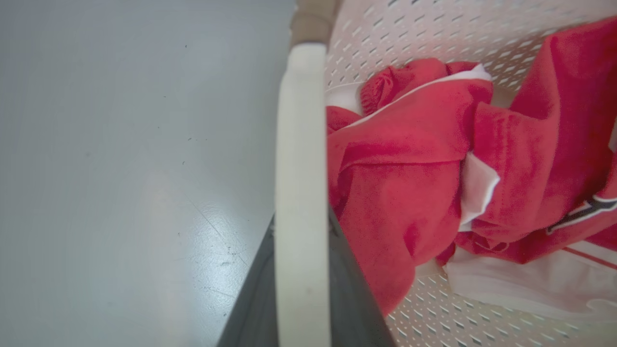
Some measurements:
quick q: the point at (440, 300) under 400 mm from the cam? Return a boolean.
true

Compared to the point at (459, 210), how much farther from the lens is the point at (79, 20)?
About 99 mm.

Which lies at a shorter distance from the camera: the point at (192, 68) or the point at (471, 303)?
It looks like the point at (471, 303) is nearer.

